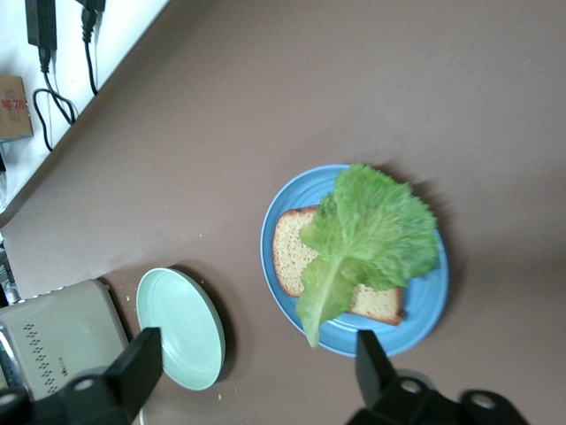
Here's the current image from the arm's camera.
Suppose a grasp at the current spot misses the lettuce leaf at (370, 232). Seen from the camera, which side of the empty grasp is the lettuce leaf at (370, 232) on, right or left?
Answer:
Right
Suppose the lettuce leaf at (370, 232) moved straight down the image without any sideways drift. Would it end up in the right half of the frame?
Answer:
Yes
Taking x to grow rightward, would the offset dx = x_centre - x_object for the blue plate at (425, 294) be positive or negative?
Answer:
Negative
